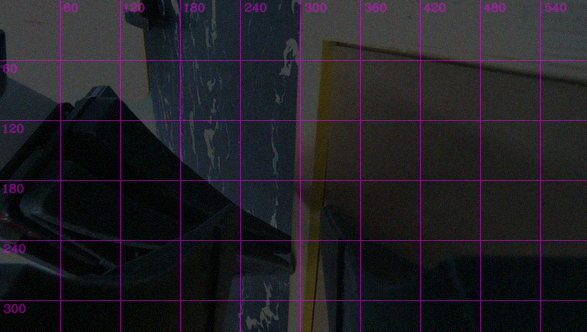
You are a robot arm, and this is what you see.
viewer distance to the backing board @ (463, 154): 91 mm
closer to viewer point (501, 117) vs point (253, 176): Point (501, 117)
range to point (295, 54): 168 mm
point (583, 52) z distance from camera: 62 mm
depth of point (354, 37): 108 mm
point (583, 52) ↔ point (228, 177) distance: 263 mm
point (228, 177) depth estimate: 296 mm
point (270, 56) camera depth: 190 mm
